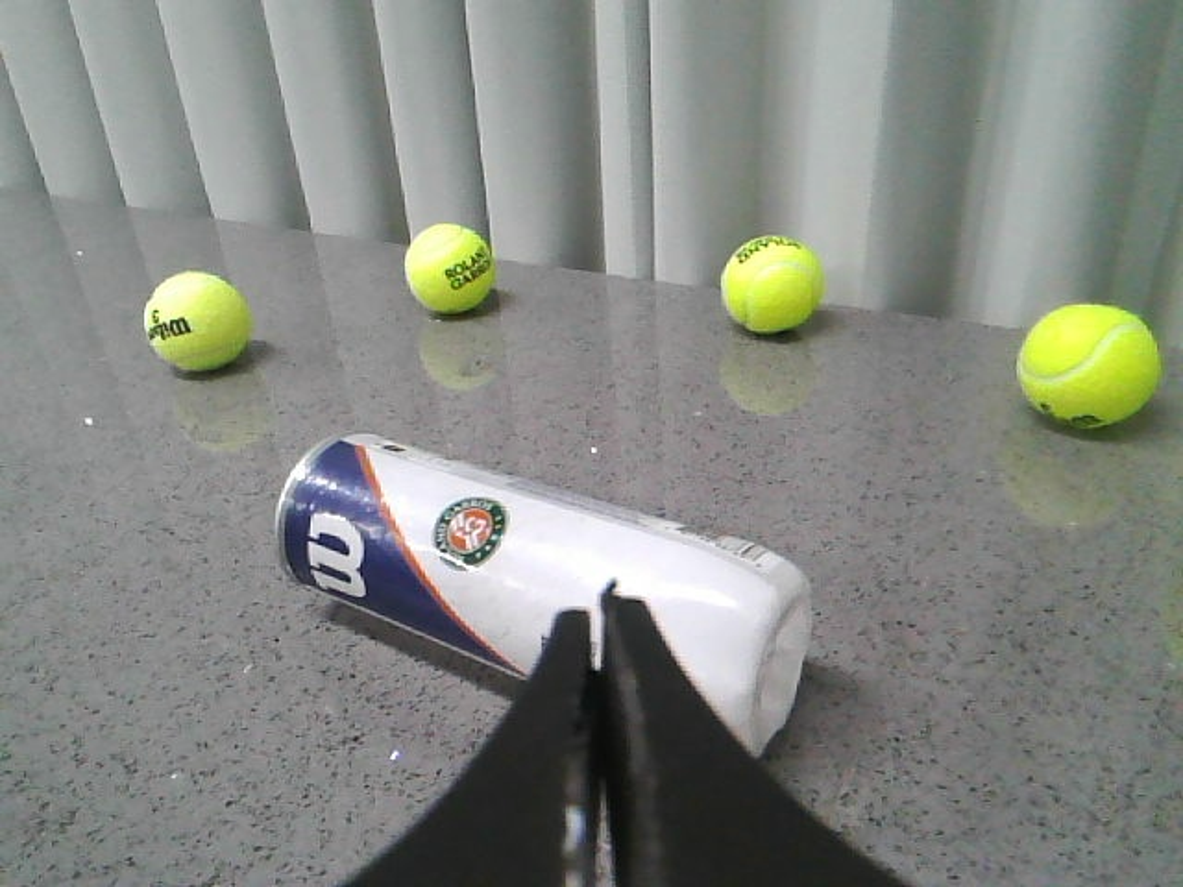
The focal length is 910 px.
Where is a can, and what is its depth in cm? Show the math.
Pixel: (463, 553)
Endpoints: (282, 491), (801, 663)
Size in pixels = √((801 - 282)² + (663 - 491)²) = 547 px
Physical size ≈ 21.1 cm
Depth = focal length · physical size / size in pixels = 910 · 21.1 / 547 = 35.1 cm
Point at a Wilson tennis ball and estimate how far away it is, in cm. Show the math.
Pixel: (1091, 368)
Endpoints: (1088, 303), (1088, 427)
Size in pixels = 427 - 303 = 124 px
Physical size ≈ 6.7 cm
Depth = focal length · physical size / size in pixels = 910 · 6.7 / 124 = 49.2 cm
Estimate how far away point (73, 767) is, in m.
0.335
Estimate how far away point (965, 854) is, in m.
0.287
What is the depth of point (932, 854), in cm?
28.8
